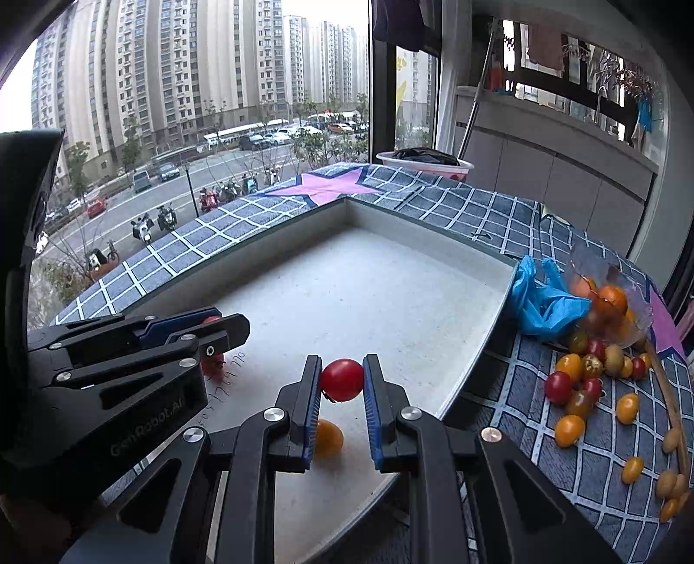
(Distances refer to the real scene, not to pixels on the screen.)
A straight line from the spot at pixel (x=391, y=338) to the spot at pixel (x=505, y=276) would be 124 millimetres long.
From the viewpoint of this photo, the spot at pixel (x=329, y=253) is 265 millimetres away.
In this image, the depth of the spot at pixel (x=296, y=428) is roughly 75 millimetres.
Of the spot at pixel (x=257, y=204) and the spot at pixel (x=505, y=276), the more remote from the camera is the spot at pixel (x=257, y=204).
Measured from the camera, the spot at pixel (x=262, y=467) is 57 millimetres away.
